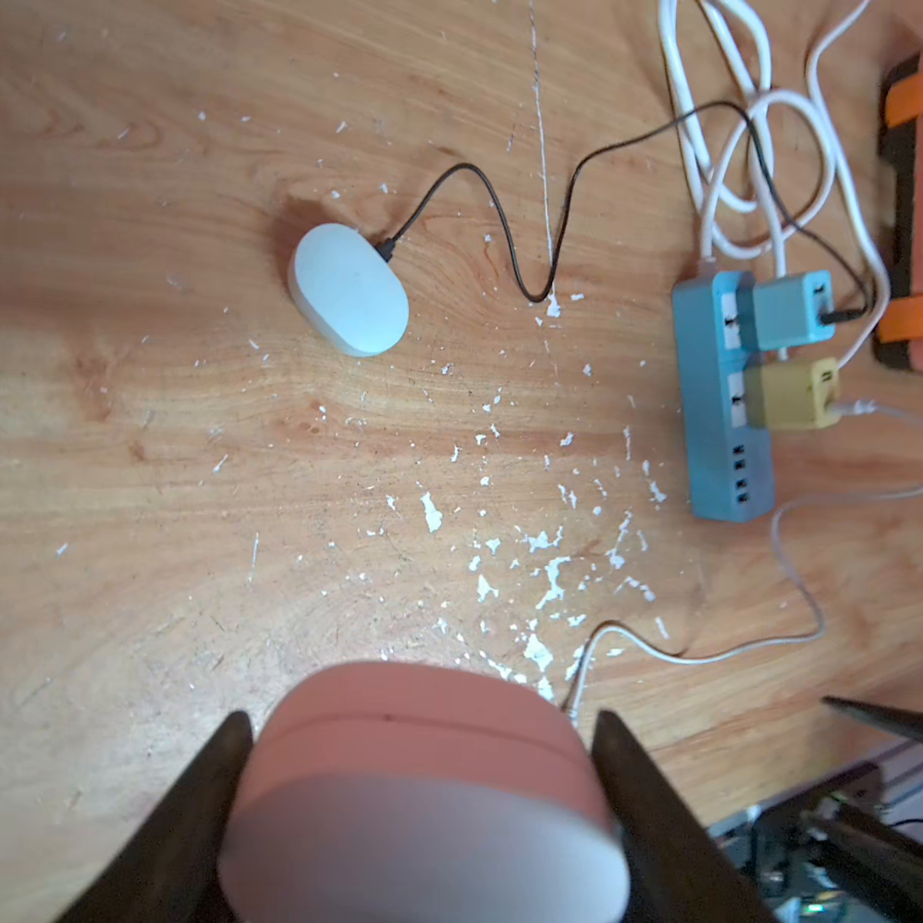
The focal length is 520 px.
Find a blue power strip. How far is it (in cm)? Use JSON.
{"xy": [732, 478], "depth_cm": 34.8}
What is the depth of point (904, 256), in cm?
46.8
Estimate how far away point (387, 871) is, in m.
0.069
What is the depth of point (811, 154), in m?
0.439
